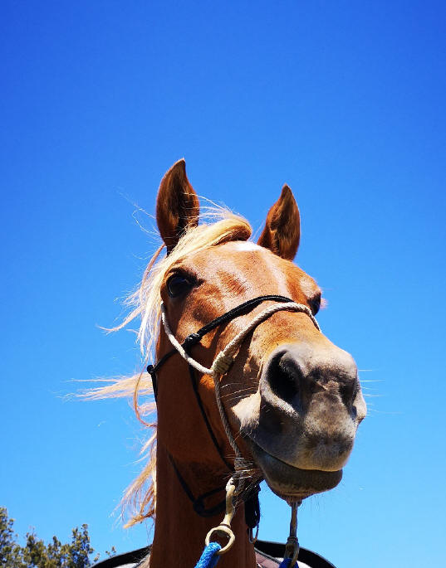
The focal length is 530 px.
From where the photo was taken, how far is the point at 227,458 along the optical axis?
2725 mm

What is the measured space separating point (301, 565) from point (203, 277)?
299cm

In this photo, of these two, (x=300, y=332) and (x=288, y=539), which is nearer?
(x=300, y=332)

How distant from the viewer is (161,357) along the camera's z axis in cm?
333

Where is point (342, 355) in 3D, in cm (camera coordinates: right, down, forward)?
(47, 28, 211)

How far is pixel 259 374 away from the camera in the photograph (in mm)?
2320

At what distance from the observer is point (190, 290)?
10.1 ft

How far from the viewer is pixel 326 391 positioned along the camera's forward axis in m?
2.02

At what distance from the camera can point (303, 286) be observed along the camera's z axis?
10.0 ft

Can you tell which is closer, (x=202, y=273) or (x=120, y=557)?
(x=202, y=273)

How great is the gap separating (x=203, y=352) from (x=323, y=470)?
1018mm

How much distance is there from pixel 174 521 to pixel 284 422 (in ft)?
4.35

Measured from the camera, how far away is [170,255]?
355 cm

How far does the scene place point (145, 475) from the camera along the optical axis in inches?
159

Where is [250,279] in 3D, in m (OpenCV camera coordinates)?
(0.15, -0.02, 2.85)

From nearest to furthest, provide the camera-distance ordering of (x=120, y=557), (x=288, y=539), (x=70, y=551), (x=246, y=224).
(x=288, y=539) < (x=246, y=224) < (x=120, y=557) < (x=70, y=551)

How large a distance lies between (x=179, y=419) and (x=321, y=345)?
117cm

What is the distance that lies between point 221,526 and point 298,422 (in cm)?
79

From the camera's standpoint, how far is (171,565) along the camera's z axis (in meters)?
2.93

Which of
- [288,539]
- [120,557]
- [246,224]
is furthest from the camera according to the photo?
[120,557]

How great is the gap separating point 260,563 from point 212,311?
2258 millimetres

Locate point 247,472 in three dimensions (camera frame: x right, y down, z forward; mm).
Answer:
(109, 853, 2416)

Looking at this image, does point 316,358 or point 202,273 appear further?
point 202,273
